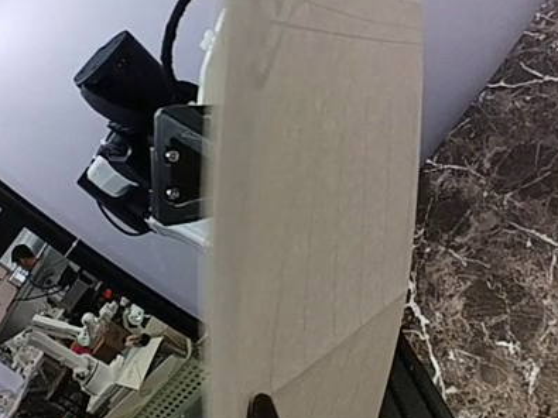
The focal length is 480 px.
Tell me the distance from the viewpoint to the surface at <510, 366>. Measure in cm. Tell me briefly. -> From the viewpoint of this photo, the surface at <510, 366> is 40.2 cm away.
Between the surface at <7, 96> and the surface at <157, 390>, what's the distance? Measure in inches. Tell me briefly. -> The 3D distance between the surface at <7, 96> and the surface at <157, 390> comes to 23.0 in.
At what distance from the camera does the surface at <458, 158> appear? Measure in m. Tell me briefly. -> The depth of the surface at <458, 158> is 0.681 m.
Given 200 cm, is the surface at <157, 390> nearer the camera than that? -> Yes
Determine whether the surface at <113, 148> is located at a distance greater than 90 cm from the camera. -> No
